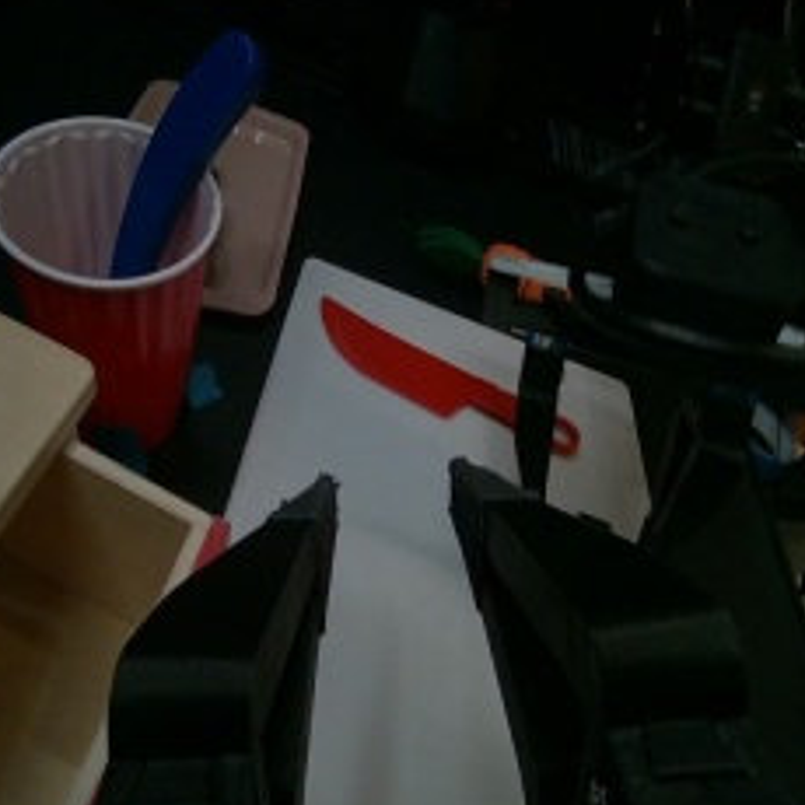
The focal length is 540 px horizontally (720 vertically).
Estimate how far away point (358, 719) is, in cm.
26.1
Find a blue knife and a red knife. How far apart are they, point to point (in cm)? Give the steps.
Blue knife: pixel (194, 159), depth: about 25.6 cm
Red knife: pixel (411, 362), depth: about 39.2 cm
Gap across the image: about 13.0 cm
Depth gap = 39.2 - 25.6 = 13.6 cm
Total distance = sqrt(gap across the image^2 + depth gap^2) = sqrt(13.0^2 + 13.6^2) = 18.8 cm
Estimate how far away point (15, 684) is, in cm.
22.3
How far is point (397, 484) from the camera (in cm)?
33.7
